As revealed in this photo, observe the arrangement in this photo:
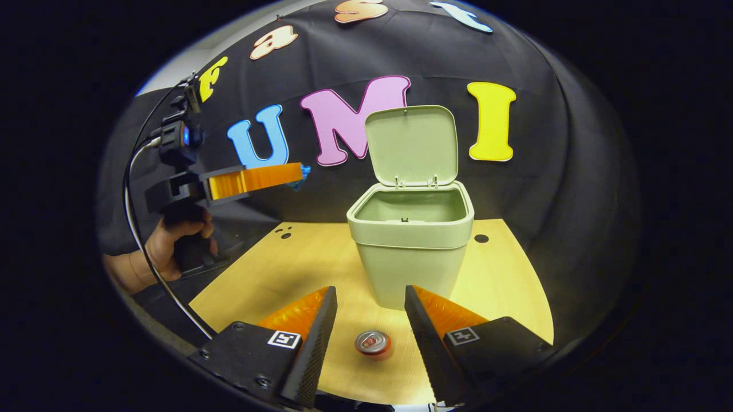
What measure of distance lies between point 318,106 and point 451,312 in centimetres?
62.5

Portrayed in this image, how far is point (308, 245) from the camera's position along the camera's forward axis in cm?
67.7

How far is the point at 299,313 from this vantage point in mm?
98

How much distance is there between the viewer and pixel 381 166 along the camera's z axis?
0.401 m

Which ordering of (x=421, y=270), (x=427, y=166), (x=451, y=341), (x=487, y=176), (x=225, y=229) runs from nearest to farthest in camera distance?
1. (x=451, y=341)
2. (x=421, y=270)
3. (x=427, y=166)
4. (x=487, y=176)
5. (x=225, y=229)

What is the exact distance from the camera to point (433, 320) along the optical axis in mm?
89

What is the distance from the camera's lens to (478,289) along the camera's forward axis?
0.353 metres

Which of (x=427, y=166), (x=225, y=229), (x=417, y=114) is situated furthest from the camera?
(x=225, y=229)

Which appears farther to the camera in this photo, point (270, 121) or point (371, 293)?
point (270, 121)

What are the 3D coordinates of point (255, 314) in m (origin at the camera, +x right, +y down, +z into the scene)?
(-0.311, 0.324, 0.363)

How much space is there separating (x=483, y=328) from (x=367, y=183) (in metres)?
0.595

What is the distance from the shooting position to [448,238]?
0.211m

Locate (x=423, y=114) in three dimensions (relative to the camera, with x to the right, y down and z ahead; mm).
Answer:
(110, -217, 302)

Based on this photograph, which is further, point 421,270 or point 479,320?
point 421,270

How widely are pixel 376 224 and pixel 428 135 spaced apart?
236mm

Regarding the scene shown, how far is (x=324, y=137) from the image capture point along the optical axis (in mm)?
540

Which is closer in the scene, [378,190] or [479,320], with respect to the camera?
[479,320]

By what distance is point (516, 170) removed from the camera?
443mm

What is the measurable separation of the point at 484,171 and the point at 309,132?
587 millimetres

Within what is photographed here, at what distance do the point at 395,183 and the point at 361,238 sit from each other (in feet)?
0.657

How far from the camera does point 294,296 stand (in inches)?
17.05

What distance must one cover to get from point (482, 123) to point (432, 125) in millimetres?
234

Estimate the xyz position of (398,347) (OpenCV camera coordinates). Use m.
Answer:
(0.062, 0.300, 0.260)
